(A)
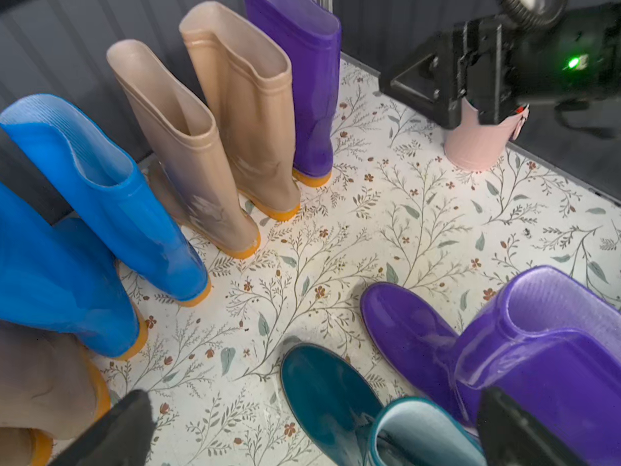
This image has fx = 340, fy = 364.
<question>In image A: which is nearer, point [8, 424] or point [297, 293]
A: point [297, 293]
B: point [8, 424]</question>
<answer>B</answer>
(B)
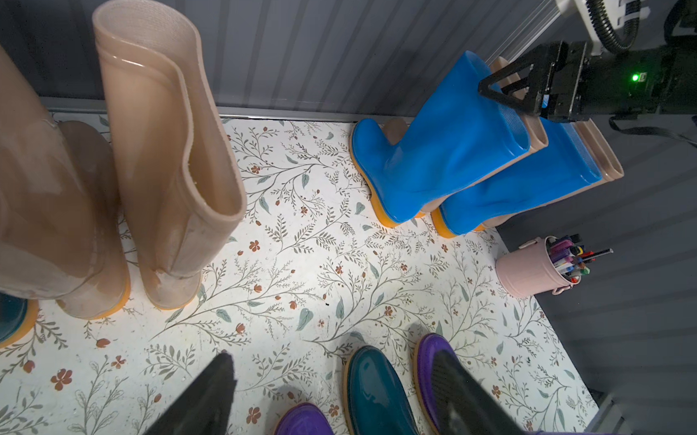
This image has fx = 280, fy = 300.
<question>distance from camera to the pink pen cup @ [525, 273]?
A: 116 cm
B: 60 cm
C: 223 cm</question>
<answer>B</answer>
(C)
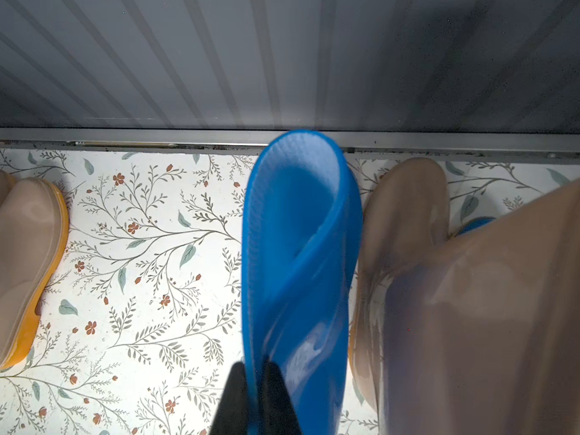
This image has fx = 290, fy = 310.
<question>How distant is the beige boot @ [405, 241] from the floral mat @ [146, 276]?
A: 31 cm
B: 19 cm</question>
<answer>A</answer>
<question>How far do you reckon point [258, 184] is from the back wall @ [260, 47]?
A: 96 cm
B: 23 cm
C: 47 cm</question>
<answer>B</answer>
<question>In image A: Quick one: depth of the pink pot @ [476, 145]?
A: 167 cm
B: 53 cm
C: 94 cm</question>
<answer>B</answer>
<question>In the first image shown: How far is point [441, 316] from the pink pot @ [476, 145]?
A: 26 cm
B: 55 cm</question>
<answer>A</answer>
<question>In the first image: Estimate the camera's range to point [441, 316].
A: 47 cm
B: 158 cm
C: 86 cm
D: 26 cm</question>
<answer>A</answer>
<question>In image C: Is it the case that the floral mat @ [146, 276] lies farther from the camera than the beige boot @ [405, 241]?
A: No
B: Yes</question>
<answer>B</answer>
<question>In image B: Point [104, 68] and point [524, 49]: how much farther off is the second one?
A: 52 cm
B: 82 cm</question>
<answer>A</answer>
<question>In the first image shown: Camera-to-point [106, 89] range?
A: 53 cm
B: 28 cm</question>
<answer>A</answer>
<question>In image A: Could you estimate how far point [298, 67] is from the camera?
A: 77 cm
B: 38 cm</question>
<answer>B</answer>
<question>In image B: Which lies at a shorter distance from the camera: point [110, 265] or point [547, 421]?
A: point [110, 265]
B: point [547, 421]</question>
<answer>A</answer>
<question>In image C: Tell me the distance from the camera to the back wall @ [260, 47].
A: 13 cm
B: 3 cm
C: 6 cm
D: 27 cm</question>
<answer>D</answer>
